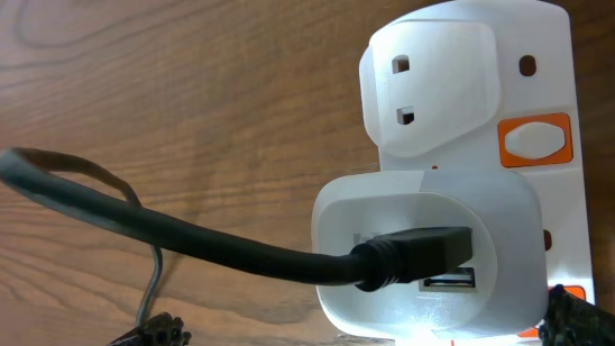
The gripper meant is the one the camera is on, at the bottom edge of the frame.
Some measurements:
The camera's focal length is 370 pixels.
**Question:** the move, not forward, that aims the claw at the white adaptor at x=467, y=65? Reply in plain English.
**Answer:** Relative to where the gripper currently aims, the white adaptor at x=467, y=65 lies 38 millimetres right and 62 millimetres up.

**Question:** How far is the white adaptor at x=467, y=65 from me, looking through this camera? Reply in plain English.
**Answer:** The distance between the lens and the white adaptor at x=467, y=65 is 116 millimetres.

